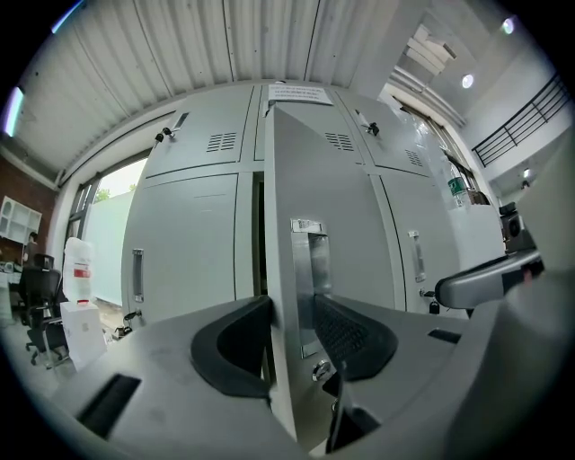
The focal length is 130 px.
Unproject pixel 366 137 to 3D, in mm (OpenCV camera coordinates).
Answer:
(219, -266, 320)

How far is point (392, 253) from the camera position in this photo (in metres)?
0.23

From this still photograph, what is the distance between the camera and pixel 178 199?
0.23 metres

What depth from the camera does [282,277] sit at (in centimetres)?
9.4

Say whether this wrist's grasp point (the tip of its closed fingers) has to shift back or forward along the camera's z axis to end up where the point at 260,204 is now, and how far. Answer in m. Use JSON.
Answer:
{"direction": "forward", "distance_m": 0.135}

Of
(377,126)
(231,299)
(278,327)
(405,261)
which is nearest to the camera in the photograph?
(278,327)

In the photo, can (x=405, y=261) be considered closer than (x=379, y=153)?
Yes

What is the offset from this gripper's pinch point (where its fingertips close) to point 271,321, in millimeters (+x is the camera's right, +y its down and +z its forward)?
(-22, 14, -22)

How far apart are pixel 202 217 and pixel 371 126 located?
0.49 metres

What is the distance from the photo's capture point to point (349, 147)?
30.0 cm

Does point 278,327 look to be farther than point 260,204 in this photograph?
No

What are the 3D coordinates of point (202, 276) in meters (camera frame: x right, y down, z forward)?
(-0.146, 0.078, 0.197)

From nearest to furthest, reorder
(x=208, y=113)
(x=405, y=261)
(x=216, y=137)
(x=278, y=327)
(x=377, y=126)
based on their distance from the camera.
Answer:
(x=278, y=327)
(x=405, y=261)
(x=216, y=137)
(x=208, y=113)
(x=377, y=126)

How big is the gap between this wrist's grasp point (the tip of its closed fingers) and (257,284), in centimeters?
12.0

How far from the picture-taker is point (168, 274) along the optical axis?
190 mm

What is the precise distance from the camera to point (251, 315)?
0.221ft

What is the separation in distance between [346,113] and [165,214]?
57.3 cm

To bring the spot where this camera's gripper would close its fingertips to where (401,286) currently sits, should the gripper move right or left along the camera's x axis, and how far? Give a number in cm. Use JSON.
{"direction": "right", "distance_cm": 21.3}

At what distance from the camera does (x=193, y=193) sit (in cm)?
23.3

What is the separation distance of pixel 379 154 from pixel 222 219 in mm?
421

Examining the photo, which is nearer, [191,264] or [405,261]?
[191,264]

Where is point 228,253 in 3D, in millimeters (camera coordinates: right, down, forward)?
(-102, 40, 211)

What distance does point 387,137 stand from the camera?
338 mm

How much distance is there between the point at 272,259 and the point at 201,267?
17.6cm

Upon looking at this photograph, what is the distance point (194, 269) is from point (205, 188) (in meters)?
0.15

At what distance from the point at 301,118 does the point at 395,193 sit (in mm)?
319

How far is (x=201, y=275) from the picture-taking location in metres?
0.20
